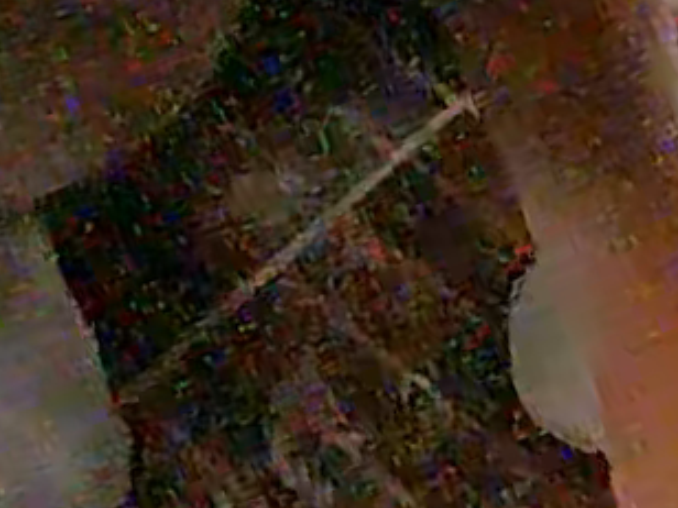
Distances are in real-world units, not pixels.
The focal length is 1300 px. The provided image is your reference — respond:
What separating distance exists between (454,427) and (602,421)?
2.12 inches

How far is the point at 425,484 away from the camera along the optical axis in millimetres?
470

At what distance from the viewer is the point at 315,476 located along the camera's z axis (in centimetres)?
47.0

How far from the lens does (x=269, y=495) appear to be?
46.6cm

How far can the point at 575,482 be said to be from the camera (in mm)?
468

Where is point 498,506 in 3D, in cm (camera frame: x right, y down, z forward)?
(5.7, 9.0, 46.5)

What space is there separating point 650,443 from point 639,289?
0.062m

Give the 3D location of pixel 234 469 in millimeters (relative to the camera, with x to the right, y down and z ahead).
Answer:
(-38, 78, 469)

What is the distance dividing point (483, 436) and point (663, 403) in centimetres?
6.9

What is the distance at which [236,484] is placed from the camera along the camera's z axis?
1.532 feet

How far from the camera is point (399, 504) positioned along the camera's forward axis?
466 mm

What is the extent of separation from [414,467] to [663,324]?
11.2 centimetres

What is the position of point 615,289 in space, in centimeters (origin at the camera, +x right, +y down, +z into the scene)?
(10.5, 1.4, 50.5)

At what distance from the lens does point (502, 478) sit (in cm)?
46.9

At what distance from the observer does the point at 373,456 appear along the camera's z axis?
0.474 metres

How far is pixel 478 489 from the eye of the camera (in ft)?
1.535

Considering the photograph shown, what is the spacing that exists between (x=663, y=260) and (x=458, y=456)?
0.380ft
